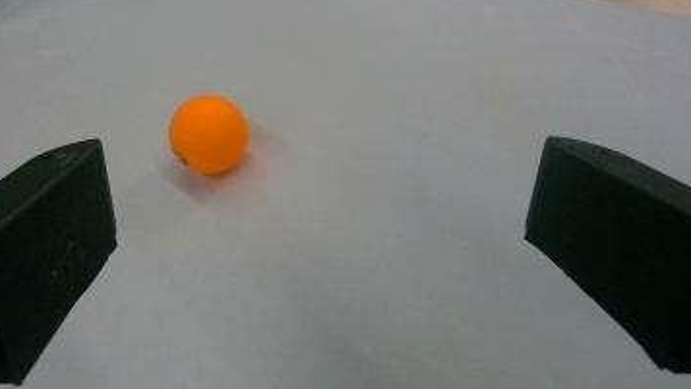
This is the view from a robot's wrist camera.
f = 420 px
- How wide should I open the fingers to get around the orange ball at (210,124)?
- 3.7 cm
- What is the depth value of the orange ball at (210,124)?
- 20.0 cm
